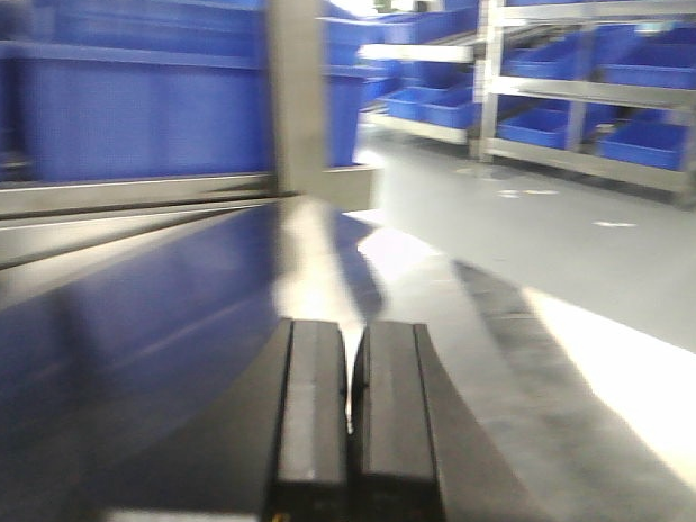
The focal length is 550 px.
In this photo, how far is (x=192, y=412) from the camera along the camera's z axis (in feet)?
1.026

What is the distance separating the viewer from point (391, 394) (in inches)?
3.51

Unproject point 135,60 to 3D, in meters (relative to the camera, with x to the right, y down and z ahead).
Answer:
(-0.240, -0.227, 0.616)

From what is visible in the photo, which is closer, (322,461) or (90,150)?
(322,461)

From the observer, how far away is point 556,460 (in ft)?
0.930

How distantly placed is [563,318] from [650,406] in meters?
0.096

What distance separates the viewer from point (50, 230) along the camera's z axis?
1.851 ft

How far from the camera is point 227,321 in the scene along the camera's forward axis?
41.4cm

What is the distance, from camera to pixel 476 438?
8.3 centimetres

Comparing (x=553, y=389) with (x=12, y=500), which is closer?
(x=12, y=500)

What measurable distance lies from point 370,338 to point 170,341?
311 mm

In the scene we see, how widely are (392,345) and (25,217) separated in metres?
0.596

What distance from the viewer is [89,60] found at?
58.9 centimetres

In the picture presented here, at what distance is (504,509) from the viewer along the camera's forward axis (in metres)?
0.068

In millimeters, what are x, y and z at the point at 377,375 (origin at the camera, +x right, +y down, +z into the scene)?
(5, 19, 93)

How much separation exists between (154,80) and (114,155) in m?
0.101

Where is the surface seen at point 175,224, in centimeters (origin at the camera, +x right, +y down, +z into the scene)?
(-19.9, -4.2, 63.6)

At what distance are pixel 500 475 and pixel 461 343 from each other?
0.313 m

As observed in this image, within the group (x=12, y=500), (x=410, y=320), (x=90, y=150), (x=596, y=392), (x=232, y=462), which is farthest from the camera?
(x=90, y=150)

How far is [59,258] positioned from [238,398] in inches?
21.29

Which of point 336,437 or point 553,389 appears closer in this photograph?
point 336,437

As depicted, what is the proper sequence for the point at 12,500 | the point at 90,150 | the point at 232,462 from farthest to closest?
the point at 90,150 > the point at 12,500 > the point at 232,462

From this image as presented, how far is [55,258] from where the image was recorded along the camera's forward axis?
0.555m
